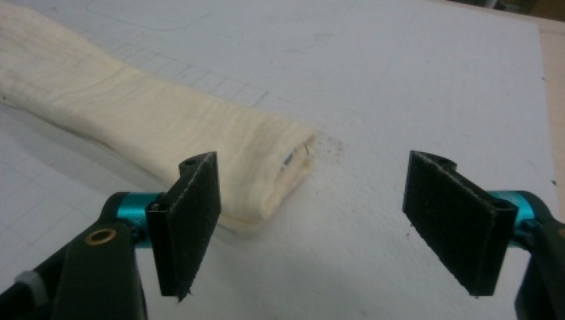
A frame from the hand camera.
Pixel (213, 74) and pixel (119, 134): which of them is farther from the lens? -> pixel (213, 74)
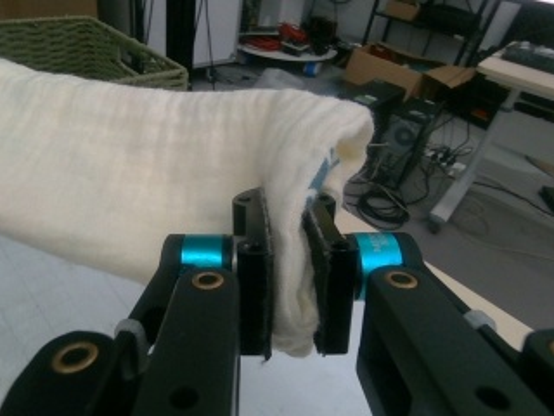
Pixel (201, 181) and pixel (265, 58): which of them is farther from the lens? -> pixel (265, 58)
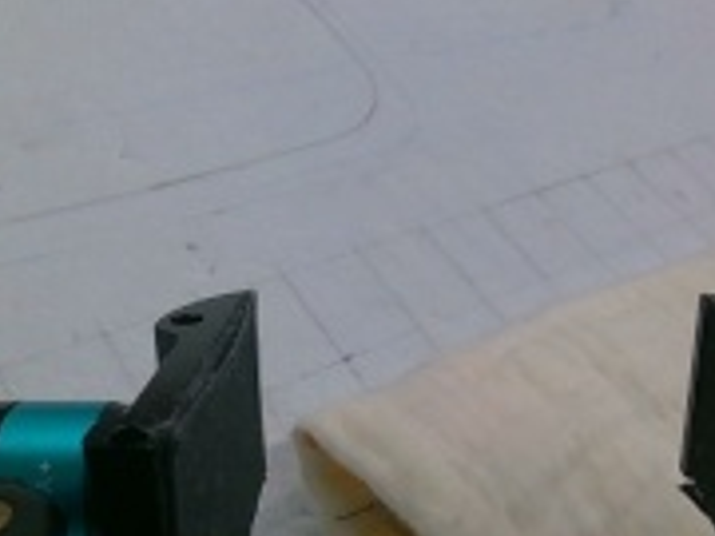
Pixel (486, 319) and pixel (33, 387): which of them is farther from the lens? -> pixel (486, 319)
